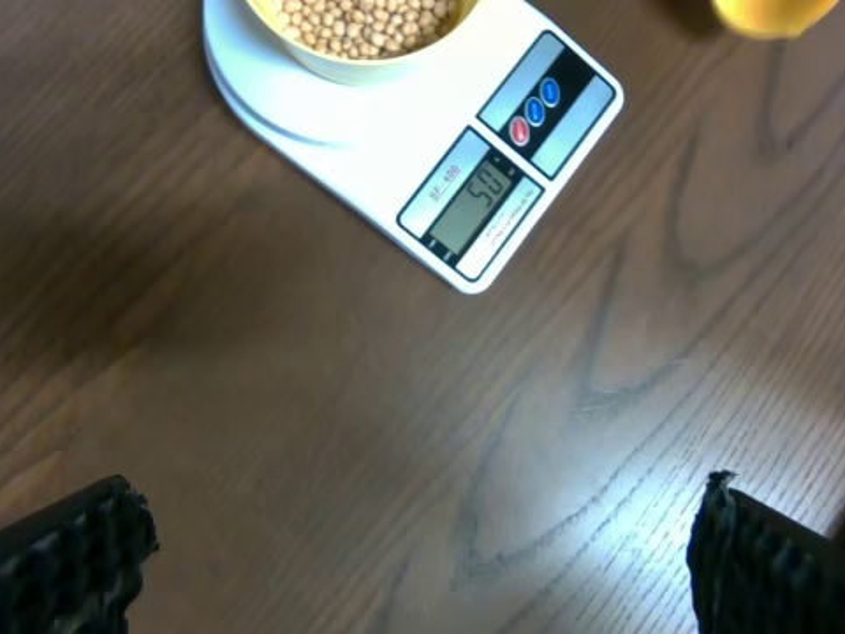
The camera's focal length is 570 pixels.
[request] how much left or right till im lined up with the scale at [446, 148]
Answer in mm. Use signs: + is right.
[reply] 11
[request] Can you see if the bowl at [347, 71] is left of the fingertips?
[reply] Yes.
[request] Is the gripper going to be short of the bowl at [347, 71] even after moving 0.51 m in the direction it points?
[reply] No.
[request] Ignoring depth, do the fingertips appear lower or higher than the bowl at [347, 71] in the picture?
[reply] Lower.
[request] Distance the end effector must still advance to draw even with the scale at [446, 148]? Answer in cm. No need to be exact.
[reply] 24
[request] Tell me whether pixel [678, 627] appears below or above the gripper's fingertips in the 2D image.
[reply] Below.
